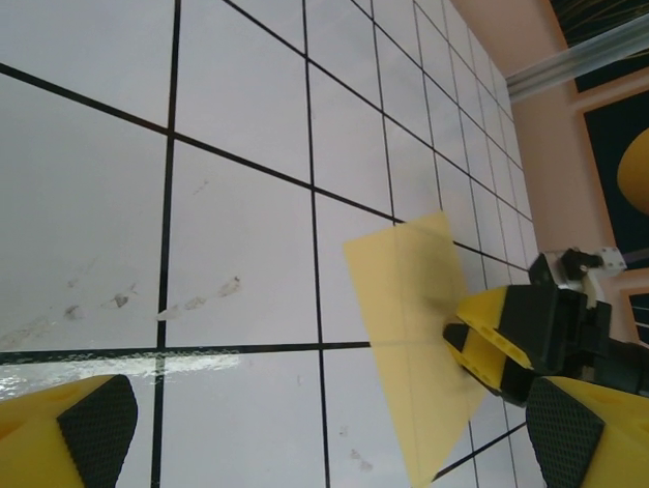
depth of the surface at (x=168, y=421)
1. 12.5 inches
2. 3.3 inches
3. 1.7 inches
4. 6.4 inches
4.
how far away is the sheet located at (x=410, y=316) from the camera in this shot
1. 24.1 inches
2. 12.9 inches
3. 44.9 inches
2.
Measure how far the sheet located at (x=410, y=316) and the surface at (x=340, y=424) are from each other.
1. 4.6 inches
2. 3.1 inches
1.
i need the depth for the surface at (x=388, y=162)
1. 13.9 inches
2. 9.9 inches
1.
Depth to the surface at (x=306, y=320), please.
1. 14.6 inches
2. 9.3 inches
2.
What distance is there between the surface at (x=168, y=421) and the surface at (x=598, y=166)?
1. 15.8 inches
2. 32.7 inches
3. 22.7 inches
2.
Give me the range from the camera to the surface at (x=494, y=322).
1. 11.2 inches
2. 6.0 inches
1.
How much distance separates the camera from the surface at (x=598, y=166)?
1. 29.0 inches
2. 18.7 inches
1.
